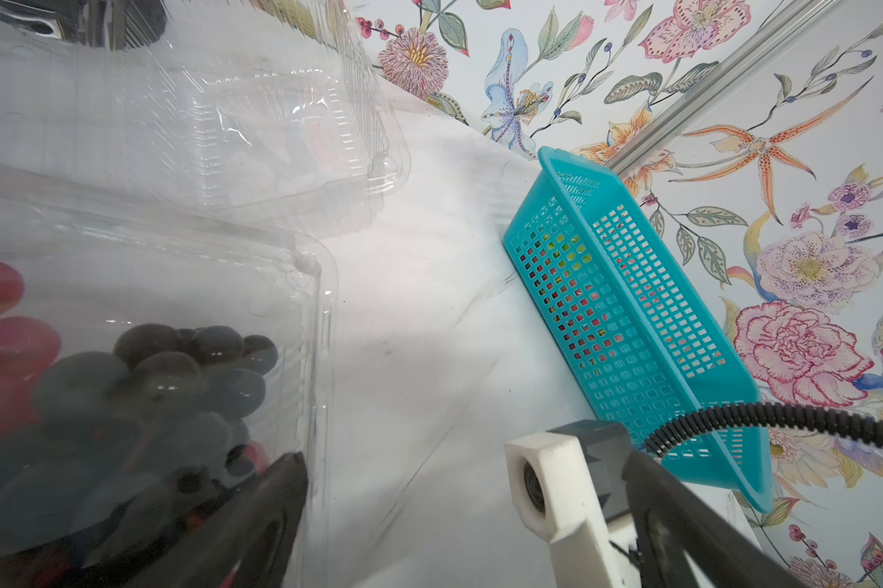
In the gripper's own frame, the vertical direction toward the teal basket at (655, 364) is down.
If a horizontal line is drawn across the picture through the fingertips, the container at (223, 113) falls above it.
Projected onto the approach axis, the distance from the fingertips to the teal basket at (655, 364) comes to 0.158 m.
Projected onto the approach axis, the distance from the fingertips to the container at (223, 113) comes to 0.204 m.
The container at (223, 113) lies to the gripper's left.
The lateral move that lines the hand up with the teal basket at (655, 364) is 0.159 m right.
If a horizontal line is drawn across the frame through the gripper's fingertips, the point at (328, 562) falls below it.
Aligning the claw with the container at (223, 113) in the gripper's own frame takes 0.176 m left and 0.085 m up.
